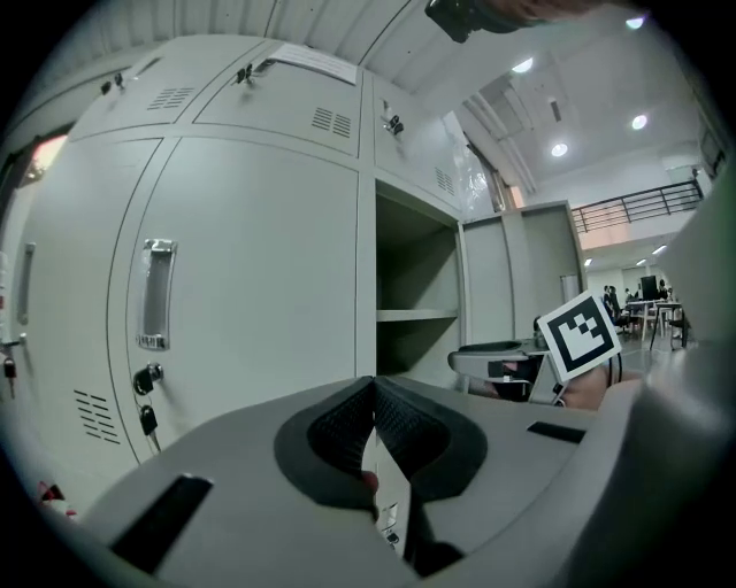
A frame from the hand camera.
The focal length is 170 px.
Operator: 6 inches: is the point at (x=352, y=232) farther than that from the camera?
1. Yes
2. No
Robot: 1.
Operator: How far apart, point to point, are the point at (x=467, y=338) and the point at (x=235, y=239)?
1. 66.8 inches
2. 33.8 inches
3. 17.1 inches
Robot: 3.
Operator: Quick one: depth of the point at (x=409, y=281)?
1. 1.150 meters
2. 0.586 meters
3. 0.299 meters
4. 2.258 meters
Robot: 2.
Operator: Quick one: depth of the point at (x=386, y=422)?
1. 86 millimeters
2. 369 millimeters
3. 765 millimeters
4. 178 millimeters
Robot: 1.
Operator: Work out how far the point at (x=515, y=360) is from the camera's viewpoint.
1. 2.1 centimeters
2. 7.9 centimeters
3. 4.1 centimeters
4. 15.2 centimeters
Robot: 4.
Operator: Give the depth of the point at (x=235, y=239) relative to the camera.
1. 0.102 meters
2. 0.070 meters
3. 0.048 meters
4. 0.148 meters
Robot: 4.
